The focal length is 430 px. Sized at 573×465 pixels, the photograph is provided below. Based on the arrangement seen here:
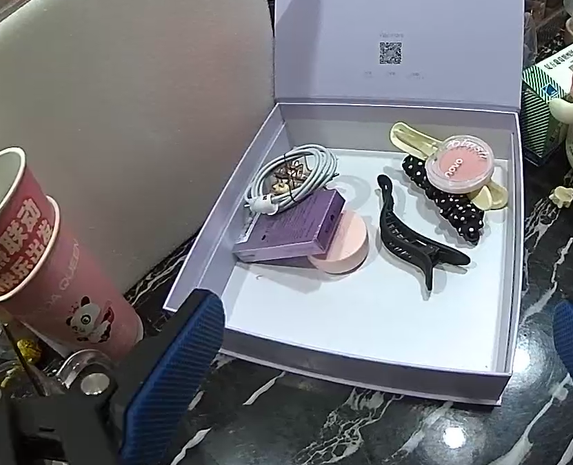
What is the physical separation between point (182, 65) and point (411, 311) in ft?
0.820

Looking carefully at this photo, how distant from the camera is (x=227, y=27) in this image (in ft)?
1.037

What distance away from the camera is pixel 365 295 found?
0.306 meters

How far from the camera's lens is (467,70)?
11.92 inches

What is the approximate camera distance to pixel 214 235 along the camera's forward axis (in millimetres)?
329

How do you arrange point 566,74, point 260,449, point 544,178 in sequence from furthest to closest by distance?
point 544,178, point 566,74, point 260,449

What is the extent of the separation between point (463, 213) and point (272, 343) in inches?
6.59

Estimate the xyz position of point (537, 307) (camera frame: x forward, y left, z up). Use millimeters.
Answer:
(258, -173, -59)

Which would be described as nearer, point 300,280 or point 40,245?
point 40,245

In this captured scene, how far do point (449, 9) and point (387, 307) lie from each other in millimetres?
242

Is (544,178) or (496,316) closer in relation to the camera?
(496,316)

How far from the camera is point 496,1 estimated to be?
26.9cm

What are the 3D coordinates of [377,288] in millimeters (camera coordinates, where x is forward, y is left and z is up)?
(307, -66, -42)

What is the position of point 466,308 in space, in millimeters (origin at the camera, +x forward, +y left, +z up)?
(274, -123, -56)

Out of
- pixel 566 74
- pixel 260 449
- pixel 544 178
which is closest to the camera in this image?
pixel 260 449

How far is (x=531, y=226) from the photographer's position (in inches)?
11.71

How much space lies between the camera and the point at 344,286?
31.5cm

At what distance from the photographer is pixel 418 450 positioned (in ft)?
0.761

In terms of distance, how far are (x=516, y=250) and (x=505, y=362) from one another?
78mm

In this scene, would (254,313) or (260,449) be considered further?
(254,313)

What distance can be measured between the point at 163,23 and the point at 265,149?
152mm

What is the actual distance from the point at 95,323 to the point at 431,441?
9.43 inches

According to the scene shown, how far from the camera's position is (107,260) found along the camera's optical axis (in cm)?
34.0
